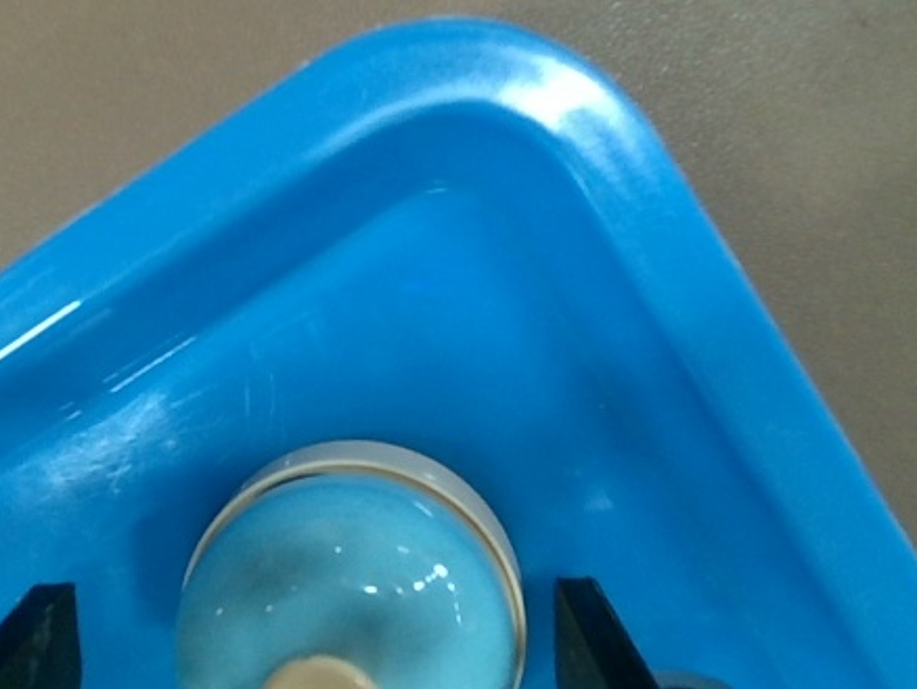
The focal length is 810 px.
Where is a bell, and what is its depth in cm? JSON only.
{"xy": [348, 635], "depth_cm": 12.6}
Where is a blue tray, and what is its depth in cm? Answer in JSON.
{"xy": [679, 300], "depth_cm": 12.3}
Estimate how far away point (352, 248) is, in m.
0.155
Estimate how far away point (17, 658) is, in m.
0.124
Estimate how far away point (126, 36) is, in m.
0.161
